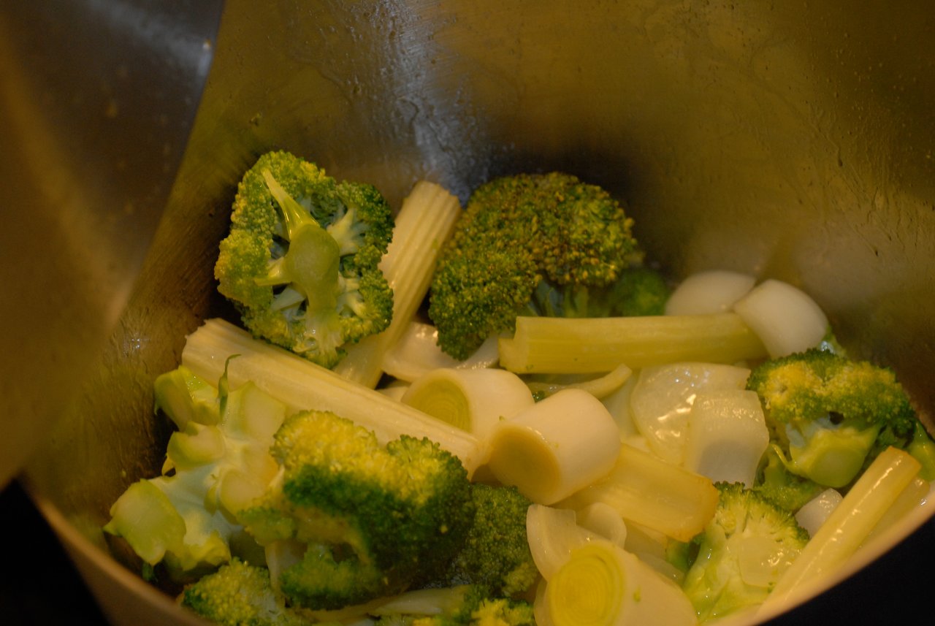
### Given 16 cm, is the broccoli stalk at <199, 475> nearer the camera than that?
No.

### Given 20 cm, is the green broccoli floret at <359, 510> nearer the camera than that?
No.

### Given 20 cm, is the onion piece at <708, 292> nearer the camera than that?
No.

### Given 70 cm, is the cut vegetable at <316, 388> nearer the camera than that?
Yes.

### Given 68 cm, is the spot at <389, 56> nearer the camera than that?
Yes.

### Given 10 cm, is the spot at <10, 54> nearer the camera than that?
No.

